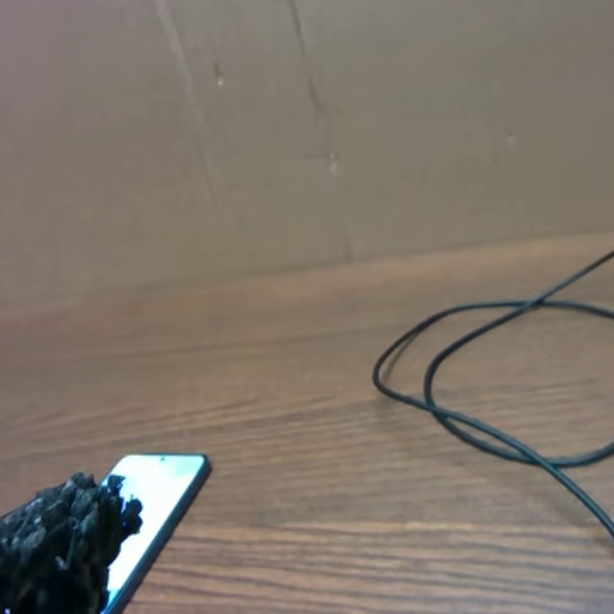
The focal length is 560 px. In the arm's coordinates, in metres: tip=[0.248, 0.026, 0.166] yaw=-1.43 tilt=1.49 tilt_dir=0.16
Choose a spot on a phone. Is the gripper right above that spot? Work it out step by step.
Phone: pixel (164, 476)
Spot straight below the gripper: below the picture
Error right in the picture ≈ -0.189 m
Error up in the picture ≈ 0.203 m
Picture right, in the arm's axes = (cos(yaw), sin(yaw)) = (cos(-1.43), sin(-1.43)) = (0.140, -0.990)
Picture up, in the arm's axes = (-sin(yaw), cos(yaw)) = (0.990, 0.140)
Move = error right × picture right + error up × picture up = -0.189 × (0.140, -0.990) + 0.203 × (0.990, 0.140) = (0.175, 0.216) m
New position = tip + move = (0.248, 0.026) + (0.175, 0.216) = (0.423, 0.242) m
Distance to move = √(0.175² + 0.216²) = 0.278 m
Lined up (within 0.02 m)? 0.278 ≥ 0.02, so no
